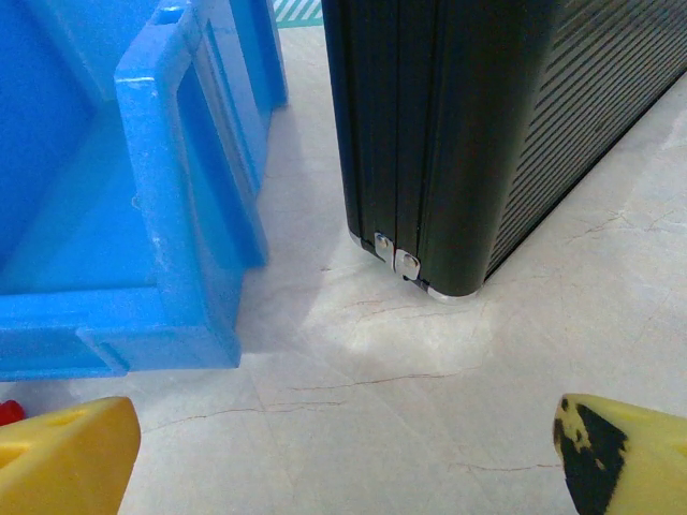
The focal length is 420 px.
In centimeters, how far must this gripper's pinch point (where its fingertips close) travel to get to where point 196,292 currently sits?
5.8

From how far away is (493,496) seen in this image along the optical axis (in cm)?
13.5

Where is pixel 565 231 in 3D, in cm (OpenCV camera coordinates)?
(10.8, -1.3, 19.9)

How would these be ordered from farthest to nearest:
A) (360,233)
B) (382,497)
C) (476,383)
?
(360,233) → (476,383) → (382,497)

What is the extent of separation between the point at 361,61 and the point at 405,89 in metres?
0.017

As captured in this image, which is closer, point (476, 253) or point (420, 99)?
point (420, 99)

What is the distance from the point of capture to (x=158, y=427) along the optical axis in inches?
6.28

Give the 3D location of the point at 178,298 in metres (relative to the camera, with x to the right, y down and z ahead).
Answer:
(-0.047, 0.012, 0.123)

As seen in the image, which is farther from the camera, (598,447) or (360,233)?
(360,233)

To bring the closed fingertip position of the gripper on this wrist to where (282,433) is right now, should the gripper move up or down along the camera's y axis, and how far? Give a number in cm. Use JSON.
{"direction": "down", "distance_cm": 2.9}

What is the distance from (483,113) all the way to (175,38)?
0.274 feet

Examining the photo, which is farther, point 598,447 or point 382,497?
point 382,497

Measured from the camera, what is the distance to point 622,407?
82 millimetres

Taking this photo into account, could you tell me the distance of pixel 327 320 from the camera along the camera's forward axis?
0.182m

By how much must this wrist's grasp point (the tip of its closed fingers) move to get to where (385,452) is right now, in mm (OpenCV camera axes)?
(15, 33, 54)

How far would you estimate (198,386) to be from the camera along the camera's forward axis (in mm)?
168

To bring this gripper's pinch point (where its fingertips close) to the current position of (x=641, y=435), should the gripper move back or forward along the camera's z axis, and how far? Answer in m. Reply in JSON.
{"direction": "back", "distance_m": 0.023}

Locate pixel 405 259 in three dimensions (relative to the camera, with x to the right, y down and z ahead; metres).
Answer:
(0.026, 0.000, 0.165)

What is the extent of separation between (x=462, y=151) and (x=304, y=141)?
0.166 m

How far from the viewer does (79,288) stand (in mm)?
205

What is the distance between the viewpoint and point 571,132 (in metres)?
0.155

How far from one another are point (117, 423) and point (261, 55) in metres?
0.225

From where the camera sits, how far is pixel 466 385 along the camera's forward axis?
0.520 ft

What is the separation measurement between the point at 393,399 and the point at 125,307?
0.098 m

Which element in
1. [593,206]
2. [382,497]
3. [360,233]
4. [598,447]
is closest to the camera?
[598,447]

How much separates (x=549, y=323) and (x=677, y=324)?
0.049 meters

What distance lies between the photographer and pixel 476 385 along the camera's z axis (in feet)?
0.519
